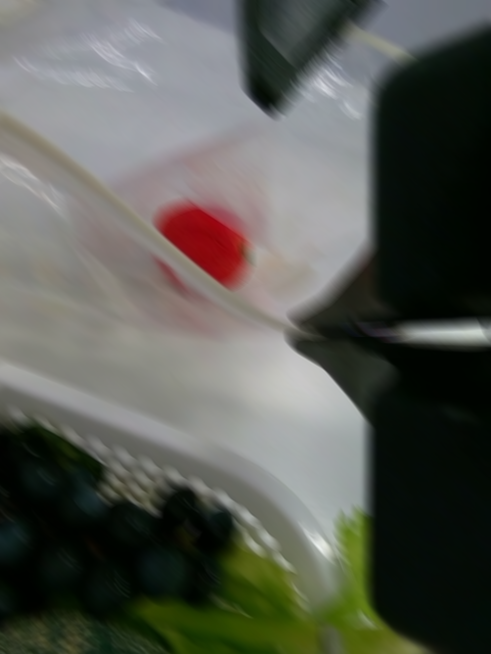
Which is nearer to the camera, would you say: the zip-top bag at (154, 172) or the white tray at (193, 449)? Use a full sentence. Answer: Checking the zip-top bag at (154, 172) against the white tray at (193, 449), the one with less depth is the white tray.
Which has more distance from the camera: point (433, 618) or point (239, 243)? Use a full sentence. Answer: Of point (239, 243) and point (433, 618), the one with the larger depth is point (239, 243).
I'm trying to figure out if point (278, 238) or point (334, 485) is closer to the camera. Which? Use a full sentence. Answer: Checking point (278, 238) against point (334, 485), the one with less depth is point (334, 485).
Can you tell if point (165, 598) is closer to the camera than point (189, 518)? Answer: Yes
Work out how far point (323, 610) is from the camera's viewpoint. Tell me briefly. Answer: The photo places point (323, 610) at a depth of 13.7 centimeters.
